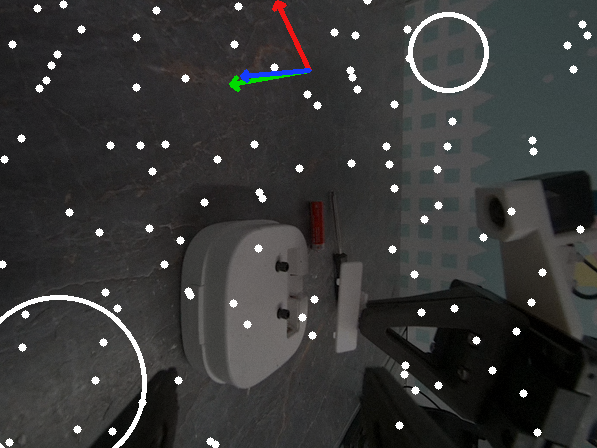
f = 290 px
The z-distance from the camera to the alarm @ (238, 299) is 15.4 centimetres.
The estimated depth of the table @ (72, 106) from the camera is 11.4 centimetres.
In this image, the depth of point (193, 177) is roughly 17.2 centimetres.
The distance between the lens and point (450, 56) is 68.5 centimetres.
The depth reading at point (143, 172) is 14.3 centimetres.
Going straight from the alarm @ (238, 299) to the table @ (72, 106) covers 11.4 centimetres.
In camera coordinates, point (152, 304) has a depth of 15.1 centimetres.
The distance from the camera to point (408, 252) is 74.9 centimetres.
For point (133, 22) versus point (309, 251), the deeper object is point (309, 251).
